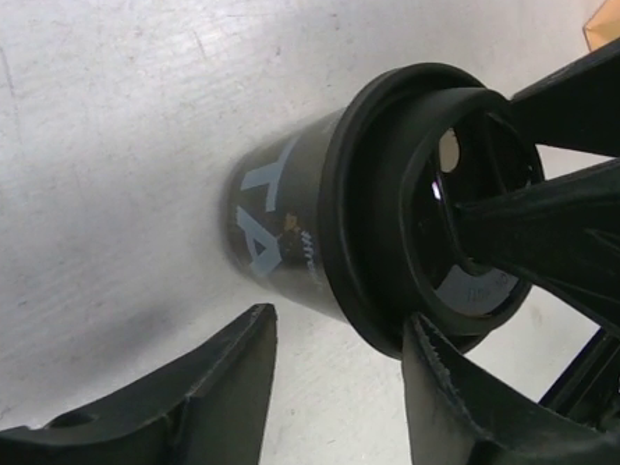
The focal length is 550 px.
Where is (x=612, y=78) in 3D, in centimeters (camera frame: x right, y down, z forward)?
(9.0, -4.6, 15.8)

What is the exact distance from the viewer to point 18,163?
0.599 feet

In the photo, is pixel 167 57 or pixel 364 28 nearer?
pixel 167 57

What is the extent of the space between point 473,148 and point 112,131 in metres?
0.12

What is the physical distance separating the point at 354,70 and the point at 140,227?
0.413ft

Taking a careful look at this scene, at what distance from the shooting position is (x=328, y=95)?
0.832ft

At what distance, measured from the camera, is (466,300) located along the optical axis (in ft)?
0.48

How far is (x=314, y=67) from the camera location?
249 millimetres

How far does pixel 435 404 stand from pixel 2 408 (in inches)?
6.03

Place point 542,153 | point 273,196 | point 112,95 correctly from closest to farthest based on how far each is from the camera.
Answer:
point 273,196
point 112,95
point 542,153

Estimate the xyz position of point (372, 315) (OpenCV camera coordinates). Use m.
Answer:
(0.016, 0.021, 0.140)

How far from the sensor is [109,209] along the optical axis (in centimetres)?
19.8

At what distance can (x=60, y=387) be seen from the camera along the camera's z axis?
7.43 inches

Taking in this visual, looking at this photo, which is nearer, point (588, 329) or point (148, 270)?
point (148, 270)

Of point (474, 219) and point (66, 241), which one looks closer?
point (474, 219)

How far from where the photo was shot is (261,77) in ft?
0.77

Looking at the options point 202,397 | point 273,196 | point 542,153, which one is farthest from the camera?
point 542,153

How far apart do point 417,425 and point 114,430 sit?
0.06 m

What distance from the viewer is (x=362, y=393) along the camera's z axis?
26.7 centimetres

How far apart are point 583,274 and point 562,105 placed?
0.219 feet

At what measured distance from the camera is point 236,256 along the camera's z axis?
0.729 feet

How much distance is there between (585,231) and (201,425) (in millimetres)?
93

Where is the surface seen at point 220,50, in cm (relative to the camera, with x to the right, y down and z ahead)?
(-3.5, -7.1, 22.3)
